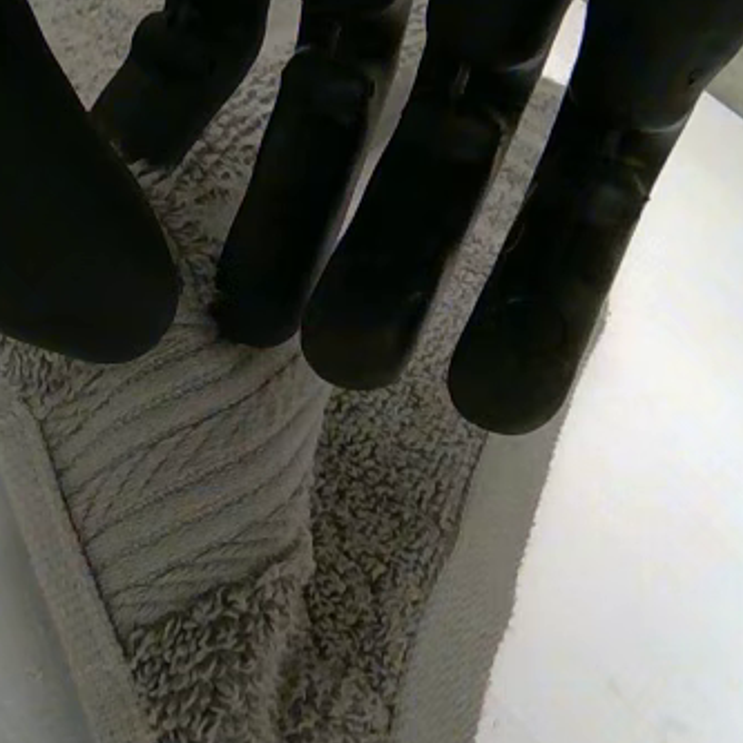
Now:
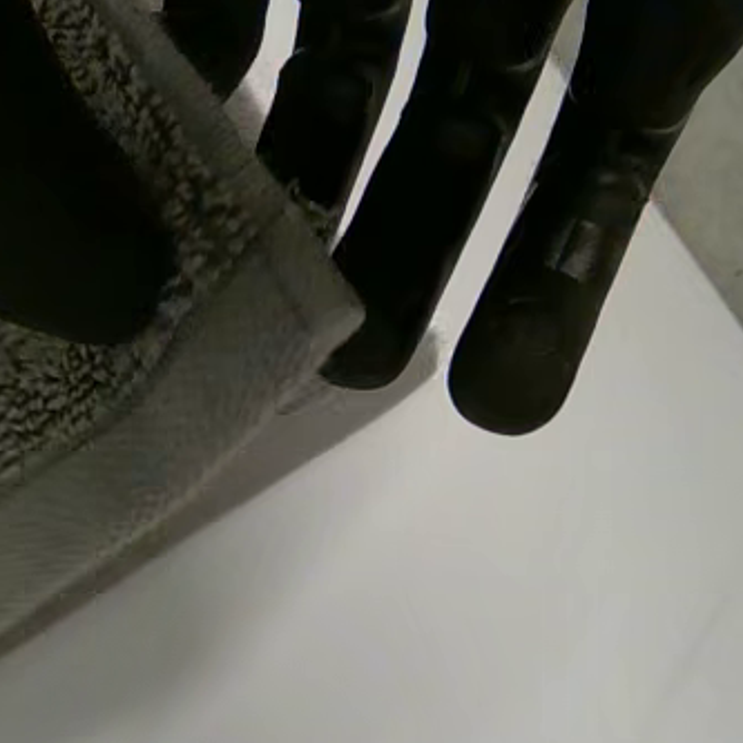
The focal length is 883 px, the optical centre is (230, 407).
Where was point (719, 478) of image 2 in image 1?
out of view
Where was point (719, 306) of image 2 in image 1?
out of view
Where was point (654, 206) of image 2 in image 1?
out of view
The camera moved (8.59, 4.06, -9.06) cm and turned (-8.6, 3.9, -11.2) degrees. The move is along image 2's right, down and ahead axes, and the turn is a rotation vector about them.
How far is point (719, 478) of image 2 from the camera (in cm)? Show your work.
In image 1: out of view, so can't triangulate
Depth ≈ 52.9 cm
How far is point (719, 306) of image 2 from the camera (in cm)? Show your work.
In image 1: out of view, so can't triangulate
Depth ≈ 60.7 cm
